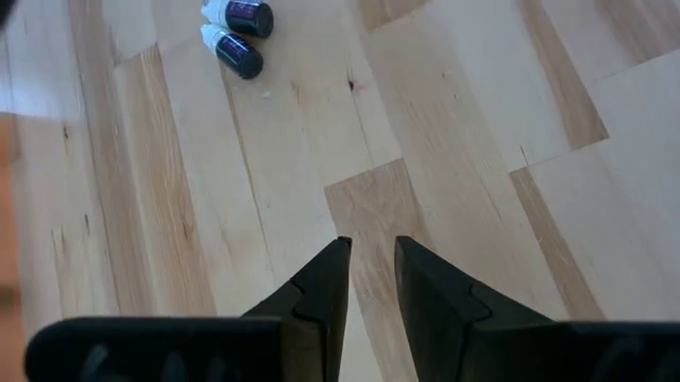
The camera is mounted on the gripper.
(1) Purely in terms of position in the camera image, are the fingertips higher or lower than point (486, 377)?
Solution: Higher
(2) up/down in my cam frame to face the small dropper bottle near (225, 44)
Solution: Up
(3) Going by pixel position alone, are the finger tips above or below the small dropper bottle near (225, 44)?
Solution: Below
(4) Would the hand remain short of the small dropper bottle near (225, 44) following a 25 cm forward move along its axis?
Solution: No
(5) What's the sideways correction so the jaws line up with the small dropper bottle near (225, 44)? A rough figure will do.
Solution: 8 cm to the left
